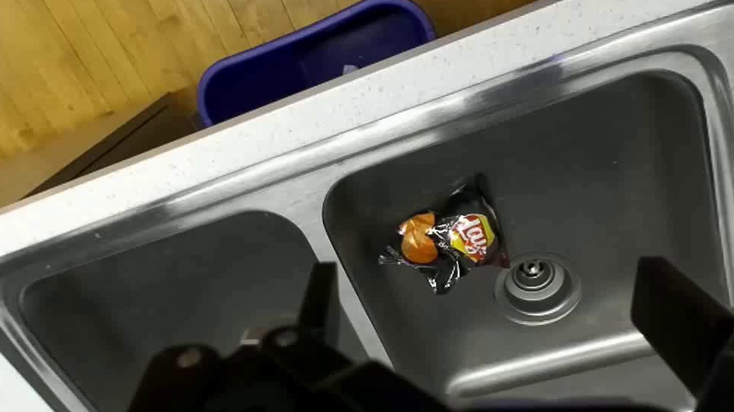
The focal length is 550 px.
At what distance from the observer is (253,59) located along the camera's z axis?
83.7 cm

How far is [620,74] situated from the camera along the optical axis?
457mm

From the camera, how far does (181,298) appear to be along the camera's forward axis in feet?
2.493

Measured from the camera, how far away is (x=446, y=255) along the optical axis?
63.6 cm

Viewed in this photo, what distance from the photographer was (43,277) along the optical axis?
605mm

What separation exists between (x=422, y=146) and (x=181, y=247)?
38.1cm

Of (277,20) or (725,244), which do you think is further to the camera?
(277,20)

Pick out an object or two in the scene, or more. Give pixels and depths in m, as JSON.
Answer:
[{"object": "countertop", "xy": [378, 97], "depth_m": 0.480}]

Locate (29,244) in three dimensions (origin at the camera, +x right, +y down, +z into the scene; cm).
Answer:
(-35.0, 4.0, 58.1)

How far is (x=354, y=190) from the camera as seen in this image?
0.657 m

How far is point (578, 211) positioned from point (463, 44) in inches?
11.85

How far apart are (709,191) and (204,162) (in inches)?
18.56

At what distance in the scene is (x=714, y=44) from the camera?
0.435 meters

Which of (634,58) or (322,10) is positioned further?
(322,10)

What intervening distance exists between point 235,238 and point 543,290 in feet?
1.363

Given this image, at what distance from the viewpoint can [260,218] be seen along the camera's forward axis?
69.1 cm

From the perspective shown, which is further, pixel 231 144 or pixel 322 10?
pixel 322 10

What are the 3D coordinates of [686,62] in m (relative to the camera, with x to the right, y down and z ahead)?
(0.264, -0.118, 0.450)
